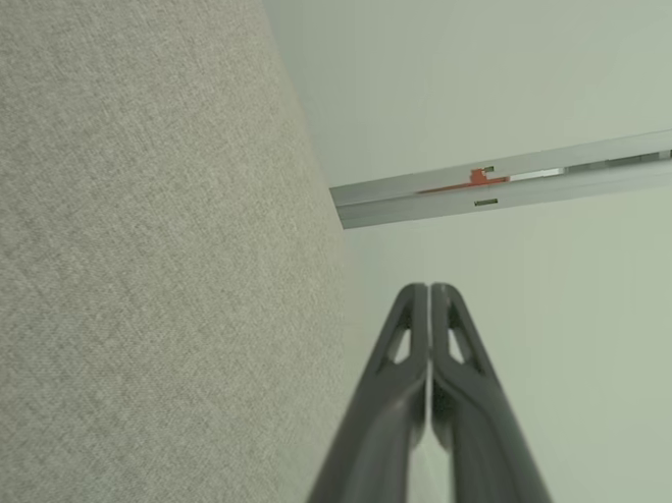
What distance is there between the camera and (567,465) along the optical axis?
0.99 meters

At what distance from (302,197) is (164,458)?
21.3 centimetres

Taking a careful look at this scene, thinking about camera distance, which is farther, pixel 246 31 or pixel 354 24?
pixel 354 24

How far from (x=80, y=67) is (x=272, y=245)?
0.14 meters

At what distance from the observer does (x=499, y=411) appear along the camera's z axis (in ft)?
0.23

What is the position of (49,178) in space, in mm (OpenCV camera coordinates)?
(-96, -25, 184)

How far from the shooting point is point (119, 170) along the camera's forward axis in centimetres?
21.4

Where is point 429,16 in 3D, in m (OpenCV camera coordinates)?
(0.120, -0.298, 0.627)

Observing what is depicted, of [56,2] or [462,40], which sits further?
[462,40]

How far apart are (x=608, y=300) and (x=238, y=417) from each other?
719 mm

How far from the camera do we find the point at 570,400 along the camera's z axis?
2.950 ft

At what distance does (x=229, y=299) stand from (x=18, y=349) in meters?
0.11

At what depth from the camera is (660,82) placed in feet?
1.94

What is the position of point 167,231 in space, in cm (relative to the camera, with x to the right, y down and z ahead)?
(-7.3, -0.9, 23.4)

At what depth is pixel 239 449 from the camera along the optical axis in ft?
0.84

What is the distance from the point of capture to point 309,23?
2.194 feet

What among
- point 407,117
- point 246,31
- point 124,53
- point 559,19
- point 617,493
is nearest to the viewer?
point 124,53

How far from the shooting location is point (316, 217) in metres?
0.40

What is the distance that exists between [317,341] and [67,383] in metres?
0.20

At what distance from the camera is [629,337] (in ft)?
2.62

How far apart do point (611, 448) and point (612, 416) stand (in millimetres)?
98

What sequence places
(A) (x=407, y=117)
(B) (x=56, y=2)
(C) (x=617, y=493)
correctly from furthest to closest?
(C) (x=617, y=493), (A) (x=407, y=117), (B) (x=56, y=2)

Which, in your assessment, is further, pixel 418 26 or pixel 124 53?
pixel 418 26
